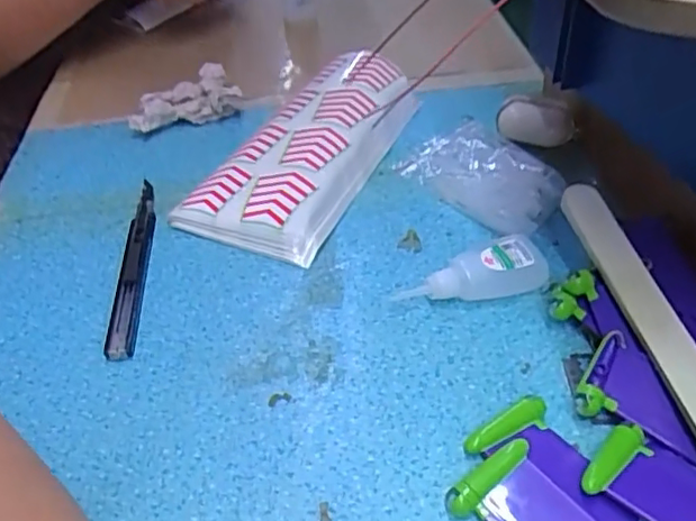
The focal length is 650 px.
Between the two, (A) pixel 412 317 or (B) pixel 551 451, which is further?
(A) pixel 412 317

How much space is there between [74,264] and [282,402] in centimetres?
17.4

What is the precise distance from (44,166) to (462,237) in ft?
1.034

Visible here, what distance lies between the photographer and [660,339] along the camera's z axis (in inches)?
12.49

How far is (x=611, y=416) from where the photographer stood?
313mm

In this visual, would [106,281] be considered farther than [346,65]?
No

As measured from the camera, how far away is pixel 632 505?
0.275 m

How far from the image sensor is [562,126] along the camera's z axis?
0.467 meters

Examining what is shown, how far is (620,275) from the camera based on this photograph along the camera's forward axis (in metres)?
0.342

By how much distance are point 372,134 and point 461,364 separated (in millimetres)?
199

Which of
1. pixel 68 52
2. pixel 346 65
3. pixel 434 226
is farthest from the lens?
pixel 68 52

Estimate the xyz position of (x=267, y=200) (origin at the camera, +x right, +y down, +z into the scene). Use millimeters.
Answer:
(-51, -38, 410)

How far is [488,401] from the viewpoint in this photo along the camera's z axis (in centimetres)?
32.5

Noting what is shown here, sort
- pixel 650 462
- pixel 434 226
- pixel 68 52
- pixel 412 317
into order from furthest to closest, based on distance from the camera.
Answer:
1. pixel 68 52
2. pixel 434 226
3. pixel 412 317
4. pixel 650 462

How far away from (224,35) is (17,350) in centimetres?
42.4

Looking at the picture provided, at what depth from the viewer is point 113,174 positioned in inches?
18.47

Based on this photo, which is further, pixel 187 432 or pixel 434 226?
pixel 434 226

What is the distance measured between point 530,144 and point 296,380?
255 mm

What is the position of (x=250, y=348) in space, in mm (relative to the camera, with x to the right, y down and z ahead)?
(-53, 48, 351)

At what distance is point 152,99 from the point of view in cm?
50.3

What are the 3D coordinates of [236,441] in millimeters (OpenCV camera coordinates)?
(-54, 87, 311)

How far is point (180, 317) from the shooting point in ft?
1.215

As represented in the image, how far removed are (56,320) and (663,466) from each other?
0.319m
